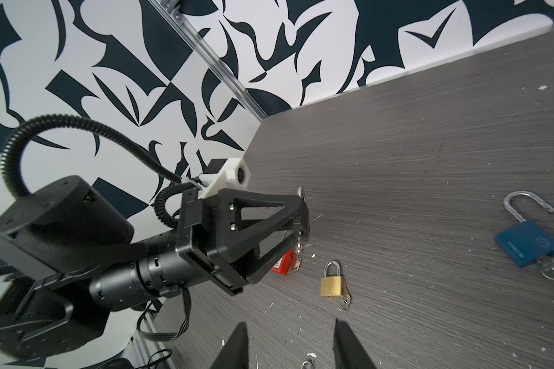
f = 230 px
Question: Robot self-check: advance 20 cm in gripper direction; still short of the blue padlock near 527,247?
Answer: No

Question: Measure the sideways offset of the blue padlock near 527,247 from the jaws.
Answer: About 24.0 cm right, I think.

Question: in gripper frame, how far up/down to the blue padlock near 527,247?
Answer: Move 5.3 cm down.

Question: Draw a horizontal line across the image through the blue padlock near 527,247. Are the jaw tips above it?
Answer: No.

